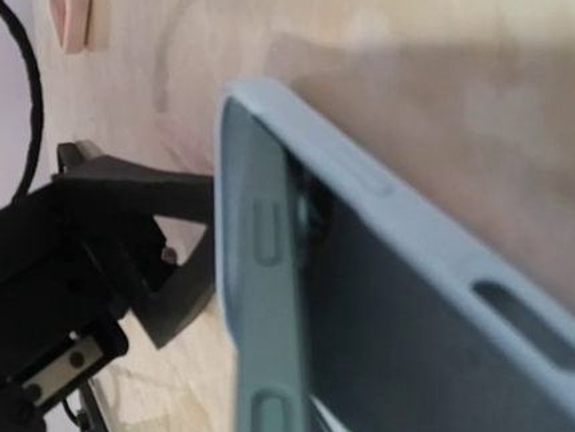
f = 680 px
Input: Which is closest to the camera between the spot at pixel (0, 133) and the spot at pixel (518, 401)?
(A) the spot at pixel (0, 133) (B) the spot at pixel (518, 401)
Output: (B) the spot at pixel (518, 401)
Input: Which is closest to the camera between the spot at pixel (526, 308) and the spot at pixel (62, 12)?
(A) the spot at pixel (526, 308) (B) the spot at pixel (62, 12)
Output: (A) the spot at pixel (526, 308)
Input: Which is closest to the camera between the spot at pixel (510, 333) and the spot at pixel (419, 165)?
(A) the spot at pixel (510, 333) (B) the spot at pixel (419, 165)
Output: (A) the spot at pixel (510, 333)
